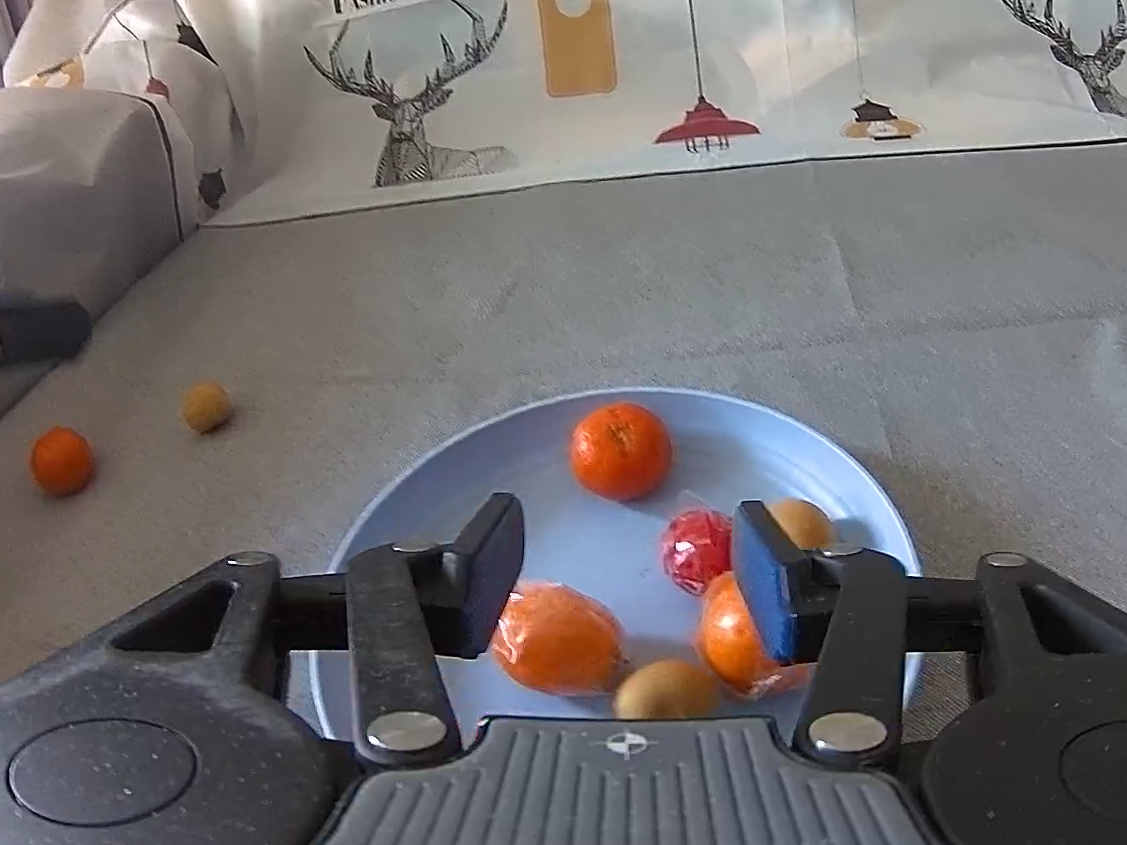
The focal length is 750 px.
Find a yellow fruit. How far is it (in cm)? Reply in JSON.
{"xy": [666, 690], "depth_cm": 19.6}
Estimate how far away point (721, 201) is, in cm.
49.1
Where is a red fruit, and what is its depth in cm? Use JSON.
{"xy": [694, 545], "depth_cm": 24.0}
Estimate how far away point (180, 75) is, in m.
0.552
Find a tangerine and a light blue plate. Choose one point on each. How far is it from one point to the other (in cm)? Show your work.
Tangerine: pixel (622, 451), depth: about 27.7 cm
Light blue plate: pixel (738, 451), depth: about 28.8 cm
Gap across the image: about 4.5 cm
Depth gap = 28.8 - 27.7 = 1.1 cm
Total distance = sqrt(gap across the image^2 + depth gap^2) = sqrt(4.5^2 + 1.1^2) = 4.6 cm
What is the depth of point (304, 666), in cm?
24.0
